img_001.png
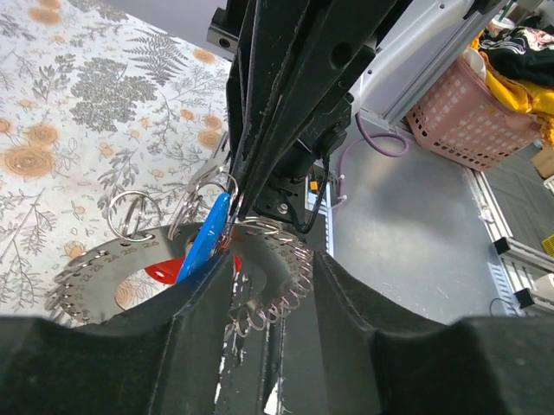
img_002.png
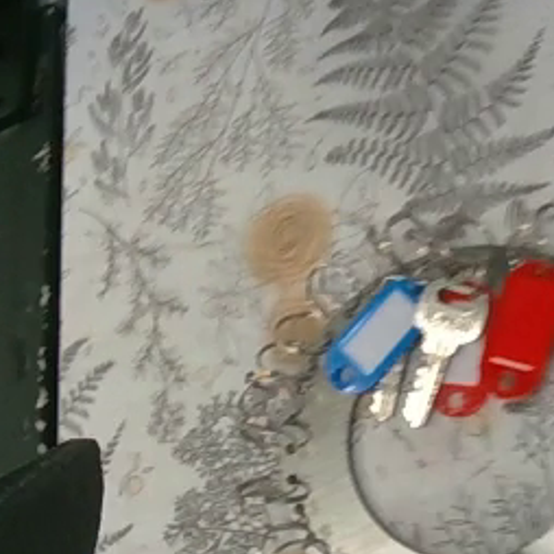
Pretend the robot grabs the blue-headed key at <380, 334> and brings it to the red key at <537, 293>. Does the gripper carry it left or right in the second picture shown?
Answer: Right.
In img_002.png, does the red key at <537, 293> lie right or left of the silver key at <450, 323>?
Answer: Right.
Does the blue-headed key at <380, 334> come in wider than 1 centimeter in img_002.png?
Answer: Yes.
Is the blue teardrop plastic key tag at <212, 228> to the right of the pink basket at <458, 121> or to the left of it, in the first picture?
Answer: Left.
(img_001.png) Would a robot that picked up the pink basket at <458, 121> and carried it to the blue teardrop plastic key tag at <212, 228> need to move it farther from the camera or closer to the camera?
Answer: Closer.
